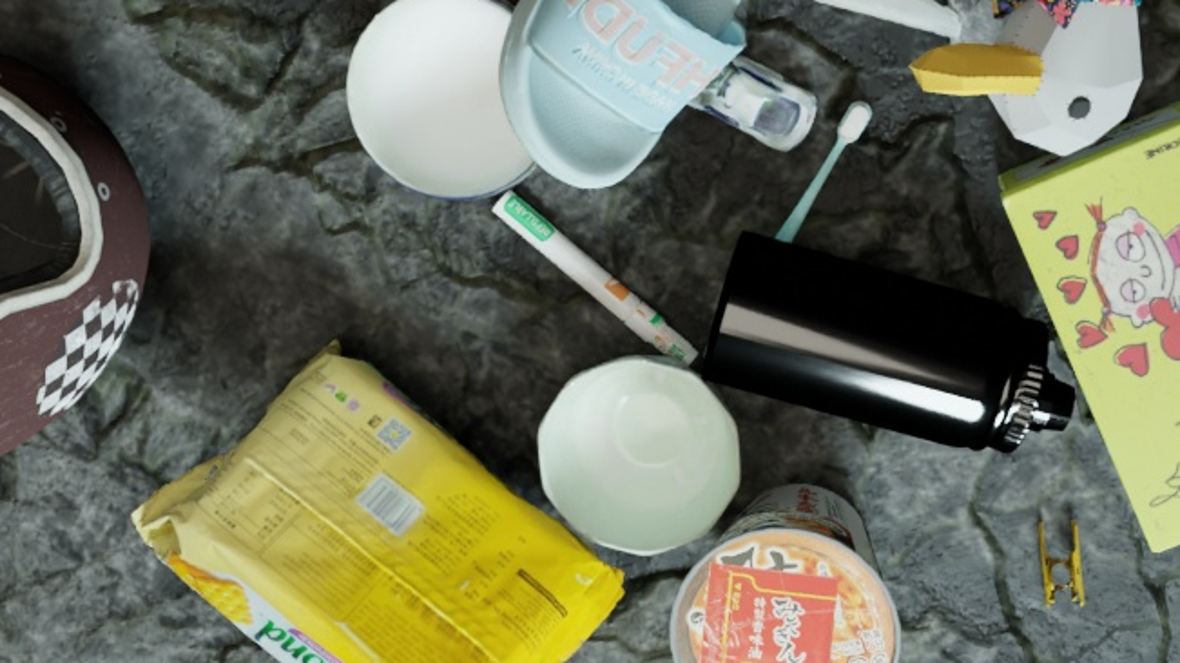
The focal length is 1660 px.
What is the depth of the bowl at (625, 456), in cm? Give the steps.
Edge pixels: (537, 455), (740, 455)
True size across the line of sight: about 11.8 cm
Apparent size = 740 - 537 = 203 px
Depth = focal length * true size / apparent size = 1660 * 11.8 / 203 = 96.5 cm
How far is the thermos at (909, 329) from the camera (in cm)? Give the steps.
Edge pixels: (717, 303), (1074, 402)
True size across the line of sight: about 20.6 cm
Apparent size = sqrt((1074 - 717)^2 + (402 - 303)^2) = 370 px
Depth = focal length * true size / apparent size = 1660 * 20.6 / 370 = 92.4 cm
